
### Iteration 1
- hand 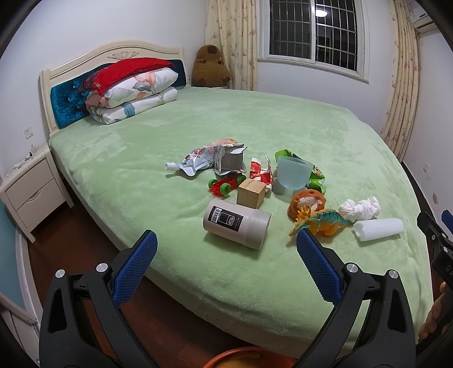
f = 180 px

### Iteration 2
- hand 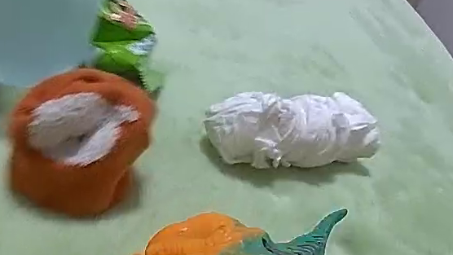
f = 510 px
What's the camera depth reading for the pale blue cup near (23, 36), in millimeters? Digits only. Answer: 192
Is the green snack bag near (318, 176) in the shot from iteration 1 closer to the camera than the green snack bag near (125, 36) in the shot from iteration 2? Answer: No.
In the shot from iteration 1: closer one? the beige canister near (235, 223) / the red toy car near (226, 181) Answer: beige canister
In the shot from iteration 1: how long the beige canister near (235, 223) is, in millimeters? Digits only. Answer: 81
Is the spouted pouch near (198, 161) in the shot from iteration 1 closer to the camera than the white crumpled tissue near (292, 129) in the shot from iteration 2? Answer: No.
